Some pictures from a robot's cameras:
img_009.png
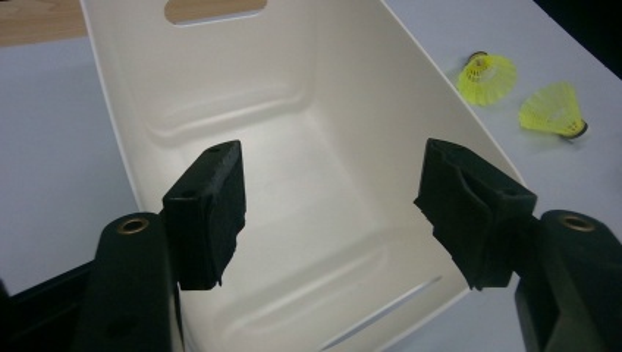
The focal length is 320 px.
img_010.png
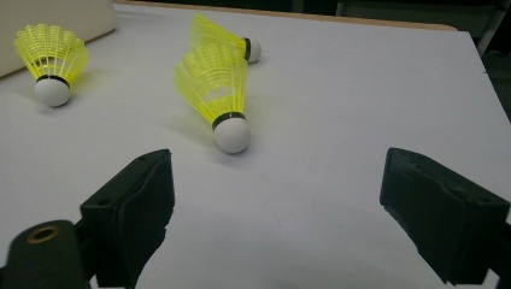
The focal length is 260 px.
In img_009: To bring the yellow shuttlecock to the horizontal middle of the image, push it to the left.
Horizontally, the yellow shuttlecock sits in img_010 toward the left.
